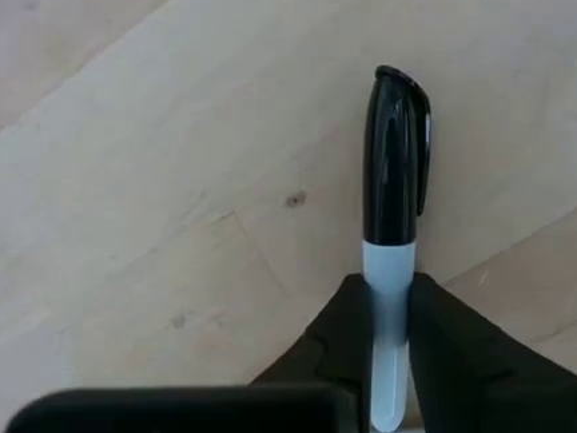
Measured point to point, the spot at column 246, row 340 and the black cap at pixel column 392, row 171 are 6.6cm apart.
From the spot at column 91, row 80 to the spot at column 151, row 20 it is 2.3cm.
The black cap at pixel column 392, row 171 has a depth from the camera of 9.0cm.
Given the spot at column 290, row 178 and the spot at column 150, row 325, the farther one from the lens is the spot at column 150, row 325.
The segment joining the spot at column 358, row 341 and the spot at column 290, row 178 has a length of 5.1cm.
Along the camera's viewing axis, the spot at column 358, row 341 is 7.0cm out.
Along the camera's viewing axis, the spot at column 246, row 340 is 12.5cm out.
